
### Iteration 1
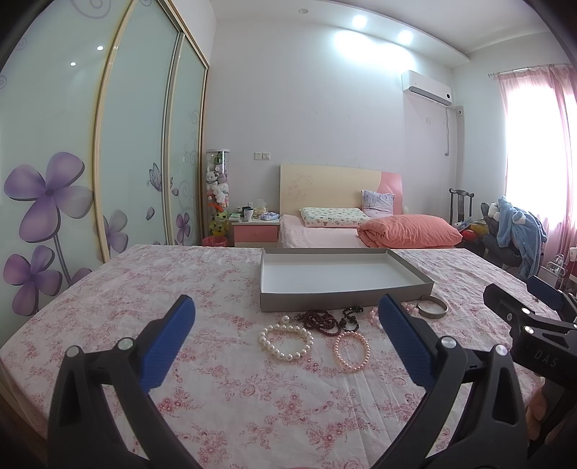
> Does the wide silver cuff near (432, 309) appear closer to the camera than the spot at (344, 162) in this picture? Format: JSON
{"result": true}

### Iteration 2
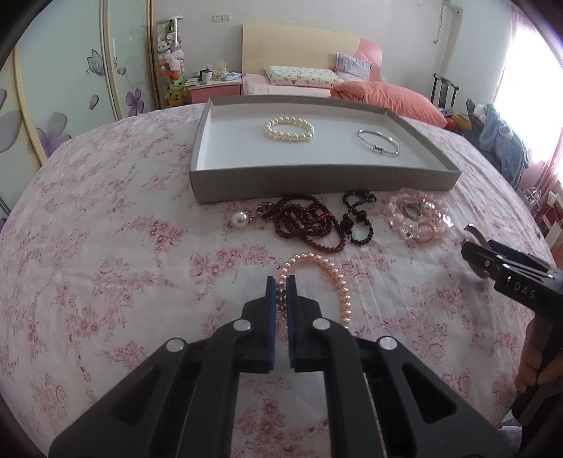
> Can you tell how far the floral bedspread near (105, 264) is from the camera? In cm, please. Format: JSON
{"result_cm": 13}
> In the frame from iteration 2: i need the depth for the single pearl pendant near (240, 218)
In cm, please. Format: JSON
{"result_cm": 16}
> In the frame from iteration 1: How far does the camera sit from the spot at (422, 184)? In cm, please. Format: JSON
{"result_cm": 252}
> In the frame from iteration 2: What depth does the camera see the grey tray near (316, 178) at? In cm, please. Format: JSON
{"result_cm": 18}
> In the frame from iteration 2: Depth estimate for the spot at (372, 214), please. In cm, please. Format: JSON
{"result_cm": 19}
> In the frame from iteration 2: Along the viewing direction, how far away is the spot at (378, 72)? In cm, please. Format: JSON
{"result_cm": 173}
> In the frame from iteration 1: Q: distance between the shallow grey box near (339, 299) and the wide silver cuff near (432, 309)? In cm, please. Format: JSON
{"result_cm": 18}
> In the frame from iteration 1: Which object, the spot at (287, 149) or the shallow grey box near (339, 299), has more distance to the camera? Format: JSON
{"result": "spot at (287, 149)"}
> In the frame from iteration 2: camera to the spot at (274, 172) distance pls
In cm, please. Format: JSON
{"result_cm": 16}
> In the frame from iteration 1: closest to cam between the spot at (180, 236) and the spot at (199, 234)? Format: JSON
{"result": "spot at (180, 236)"}
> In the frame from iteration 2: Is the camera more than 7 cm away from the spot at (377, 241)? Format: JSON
{"result": true}
